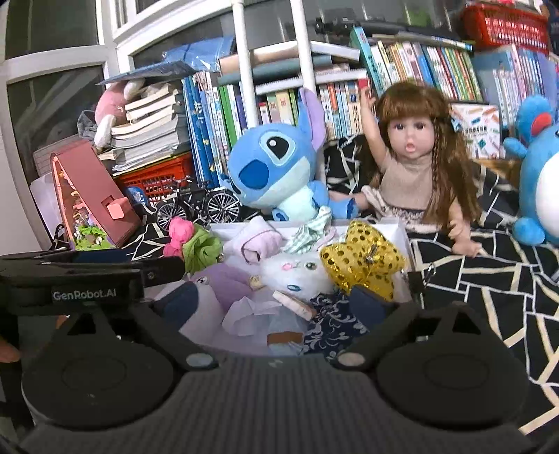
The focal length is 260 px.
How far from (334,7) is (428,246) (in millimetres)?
659

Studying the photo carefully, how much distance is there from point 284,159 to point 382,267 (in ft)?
0.647

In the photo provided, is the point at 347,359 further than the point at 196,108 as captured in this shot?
No

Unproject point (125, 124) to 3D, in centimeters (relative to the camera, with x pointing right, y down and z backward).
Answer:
(-35.6, -23.4, -51.0)

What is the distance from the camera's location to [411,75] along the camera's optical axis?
0.382m

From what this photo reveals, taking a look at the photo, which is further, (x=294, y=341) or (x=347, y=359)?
(x=294, y=341)

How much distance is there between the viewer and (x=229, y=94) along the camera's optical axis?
45.2 centimetres

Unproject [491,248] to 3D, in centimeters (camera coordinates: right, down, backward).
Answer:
(30.4, 3.5, -27.5)

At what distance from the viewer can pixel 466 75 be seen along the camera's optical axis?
0.340 metres

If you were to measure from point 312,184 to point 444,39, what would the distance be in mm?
392

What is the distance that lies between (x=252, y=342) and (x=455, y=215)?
299 mm

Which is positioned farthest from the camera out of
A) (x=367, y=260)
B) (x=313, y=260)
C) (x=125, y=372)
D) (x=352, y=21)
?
(x=352, y=21)

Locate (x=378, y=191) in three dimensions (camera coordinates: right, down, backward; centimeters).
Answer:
(16.5, -5.3, -40.0)

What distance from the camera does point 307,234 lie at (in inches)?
11.84

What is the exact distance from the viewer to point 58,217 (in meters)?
0.527

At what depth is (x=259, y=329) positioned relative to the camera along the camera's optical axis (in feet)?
0.769

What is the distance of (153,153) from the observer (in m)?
0.477

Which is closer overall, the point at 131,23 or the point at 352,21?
the point at 352,21

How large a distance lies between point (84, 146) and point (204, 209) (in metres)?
0.332

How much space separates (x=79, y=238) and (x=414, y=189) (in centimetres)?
69.4

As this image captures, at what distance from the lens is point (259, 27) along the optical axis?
0.573m

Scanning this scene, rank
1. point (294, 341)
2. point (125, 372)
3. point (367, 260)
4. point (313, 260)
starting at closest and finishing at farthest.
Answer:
point (125, 372)
point (294, 341)
point (367, 260)
point (313, 260)

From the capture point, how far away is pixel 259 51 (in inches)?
16.45
